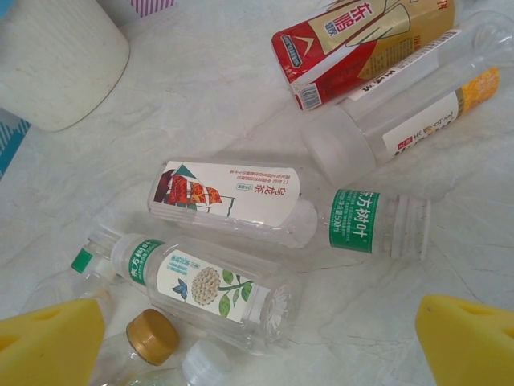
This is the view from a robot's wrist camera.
Cropping in from just one edge, from which edge, top or bottom, would the gold cap at (152, 335) survive longer than the white-labelled bottle at (459, 71)? Answer: Top
If the gold cap at (152, 335) tows the white-labelled bottle at (459, 71) behind it, which way is the pair heading in the image, left or right? Answer: Left
Along the image's horizontal, which way should someone push the white-labelled bottle at (459, 71) to move it toward the gold cap at (152, 335), right or left? Answer: Left
